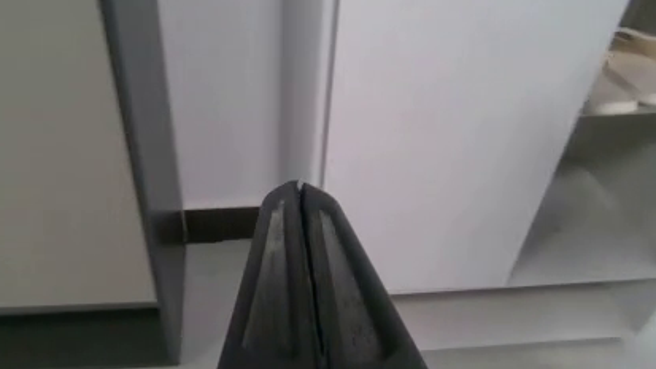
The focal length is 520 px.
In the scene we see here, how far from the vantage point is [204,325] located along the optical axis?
28.77 inches

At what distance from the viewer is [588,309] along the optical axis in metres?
0.802

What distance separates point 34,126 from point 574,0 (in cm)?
46.8

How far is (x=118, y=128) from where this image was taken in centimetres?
44.8

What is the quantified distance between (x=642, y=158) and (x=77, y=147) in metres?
0.706

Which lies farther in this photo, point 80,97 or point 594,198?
point 594,198

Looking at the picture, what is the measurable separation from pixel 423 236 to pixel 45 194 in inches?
15.71

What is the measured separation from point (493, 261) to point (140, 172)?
417mm

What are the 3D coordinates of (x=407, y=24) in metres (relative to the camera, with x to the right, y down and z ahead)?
(0.063, -0.130, 0.450)

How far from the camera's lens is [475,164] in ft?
1.794

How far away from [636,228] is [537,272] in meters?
0.172

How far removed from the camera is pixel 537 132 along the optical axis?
0.536 metres

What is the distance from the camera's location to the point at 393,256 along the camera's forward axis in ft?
1.985

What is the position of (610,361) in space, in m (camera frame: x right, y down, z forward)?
(0.392, 0.249, 0.762)

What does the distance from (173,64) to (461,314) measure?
0.533 metres

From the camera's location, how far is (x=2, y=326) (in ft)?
2.087

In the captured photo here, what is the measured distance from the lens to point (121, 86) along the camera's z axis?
0.426 meters

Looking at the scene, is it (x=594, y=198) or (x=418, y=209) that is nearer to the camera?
(x=418, y=209)

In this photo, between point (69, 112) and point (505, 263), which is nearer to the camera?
point (69, 112)

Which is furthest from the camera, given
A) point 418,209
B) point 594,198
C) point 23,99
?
point 594,198

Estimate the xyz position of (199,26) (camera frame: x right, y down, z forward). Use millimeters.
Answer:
(-167, -203, 670)

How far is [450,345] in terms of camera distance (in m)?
0.728

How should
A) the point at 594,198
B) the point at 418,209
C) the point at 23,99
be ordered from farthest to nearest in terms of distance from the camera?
1. the point at 594,198
2. the point at 418,209
3. the point at 23,99
